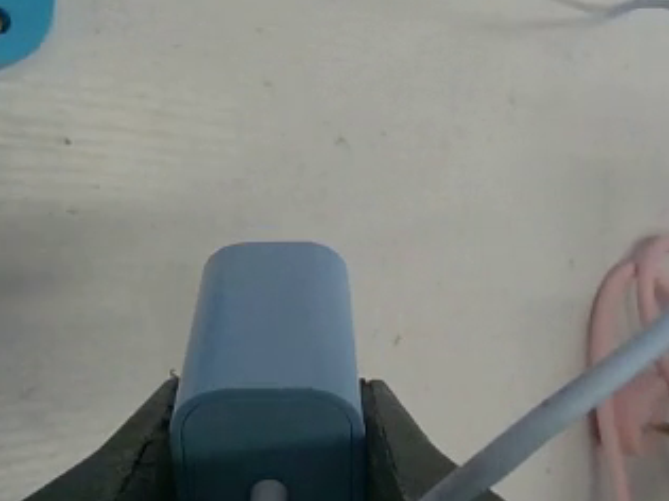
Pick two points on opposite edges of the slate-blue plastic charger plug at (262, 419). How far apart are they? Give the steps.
True span ≈ 2.5 cm
Edges: (173, 419), (362, 419)
Span in pixels = 362 - 173 = 189 px
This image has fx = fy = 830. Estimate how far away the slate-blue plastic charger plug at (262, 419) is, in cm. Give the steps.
Depth = focal length · true span / span in pixels = 830 · 2.5 / 189 = 11.0 cm
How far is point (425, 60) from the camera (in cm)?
28.4
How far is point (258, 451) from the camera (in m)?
0.112
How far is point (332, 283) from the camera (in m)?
0.139
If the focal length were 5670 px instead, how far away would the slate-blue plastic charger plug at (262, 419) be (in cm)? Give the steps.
Depth = focal length · true span / span in pixels = 5670 · 2.5 / 189 = 75.0 cm
